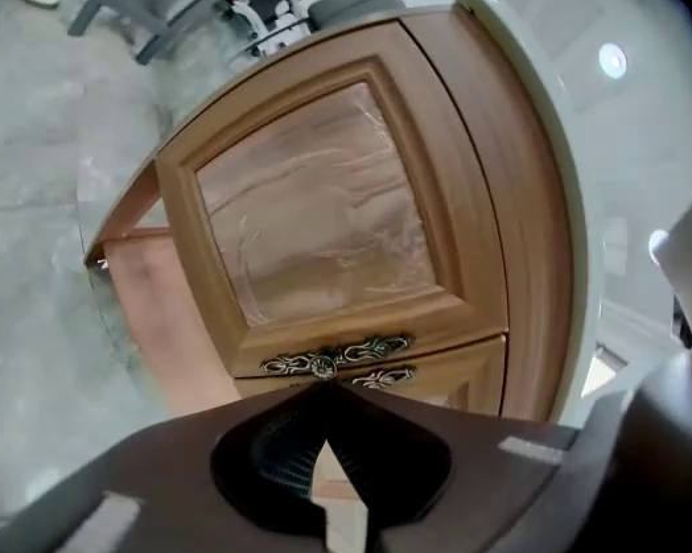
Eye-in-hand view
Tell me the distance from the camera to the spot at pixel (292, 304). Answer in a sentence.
Measured from the camera, the spot at pixel (292, 304) is 15.3 cm away.
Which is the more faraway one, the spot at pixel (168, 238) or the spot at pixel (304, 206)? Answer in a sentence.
Between the spot at pixel (168, 238) and the spot at pixel (304, 206), the object deeper in the scene is the spot at pixel (168, 238).
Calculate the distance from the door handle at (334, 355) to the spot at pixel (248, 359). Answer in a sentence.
The real-world distance between the door handle at (334, 355) and the spot at pixel (248, 359) is approximately 8.0 cm.
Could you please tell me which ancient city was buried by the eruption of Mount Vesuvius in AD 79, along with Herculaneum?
Pompeii
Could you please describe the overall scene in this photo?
A wide-angle wrist or gripper camera looks at a wooden cabinet with panelled doors and ornate metal handles. The dark body of the gripper fills the bottom of the view. A pale, marbled floor can be seen on the left, with some furniture legs and other objects near the top.
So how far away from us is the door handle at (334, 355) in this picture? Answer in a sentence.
From the look of it, the door handle at (334, 355) is 14.7 cm from the camera.
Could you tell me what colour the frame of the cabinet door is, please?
The frame of the cabinet door is brown.
